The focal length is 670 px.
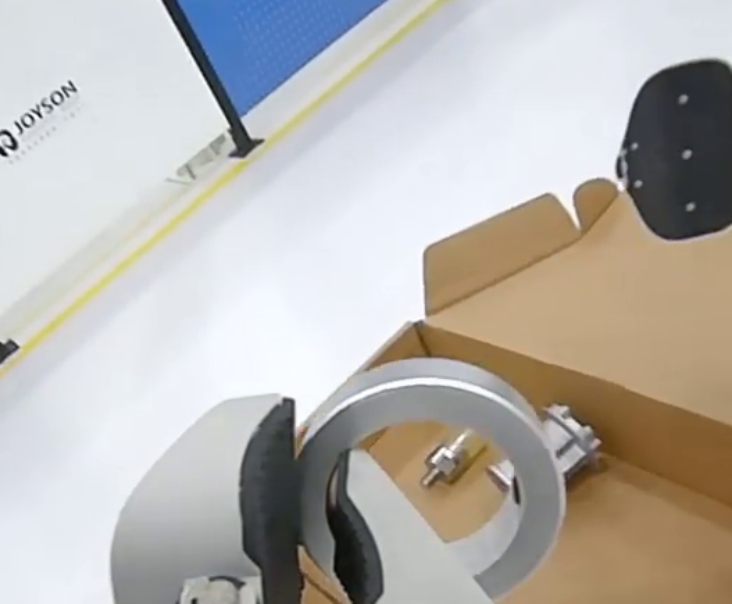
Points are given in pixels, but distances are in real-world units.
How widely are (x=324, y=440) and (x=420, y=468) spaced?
396 millimetres

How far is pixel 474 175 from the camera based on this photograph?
227.1 centimetres

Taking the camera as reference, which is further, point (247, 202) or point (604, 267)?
point (247, 202)

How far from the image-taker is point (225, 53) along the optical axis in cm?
316.6

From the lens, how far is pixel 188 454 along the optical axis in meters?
0.108

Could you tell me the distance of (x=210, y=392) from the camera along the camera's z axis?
190.1 cm

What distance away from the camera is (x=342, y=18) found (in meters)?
3.535

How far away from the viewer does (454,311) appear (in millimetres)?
559

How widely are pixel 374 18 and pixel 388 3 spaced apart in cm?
12.3

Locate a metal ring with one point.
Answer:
[404,390]

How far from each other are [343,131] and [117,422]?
1.581m

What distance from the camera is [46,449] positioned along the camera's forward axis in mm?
2006

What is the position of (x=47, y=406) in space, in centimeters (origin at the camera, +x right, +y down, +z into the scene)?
(-109.8, 34.0, 220.7)

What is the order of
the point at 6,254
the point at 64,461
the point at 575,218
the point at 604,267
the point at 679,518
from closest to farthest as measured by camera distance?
the point at 679,518, the point at 604,267, the point at 575,218, the point at 64,461, the point at 6,254

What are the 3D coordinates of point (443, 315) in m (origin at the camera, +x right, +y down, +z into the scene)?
(0.062, 0.012, 0.555)

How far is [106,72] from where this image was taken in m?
2.819

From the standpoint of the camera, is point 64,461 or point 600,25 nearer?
point 64,461

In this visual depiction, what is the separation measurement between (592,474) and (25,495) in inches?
74.72
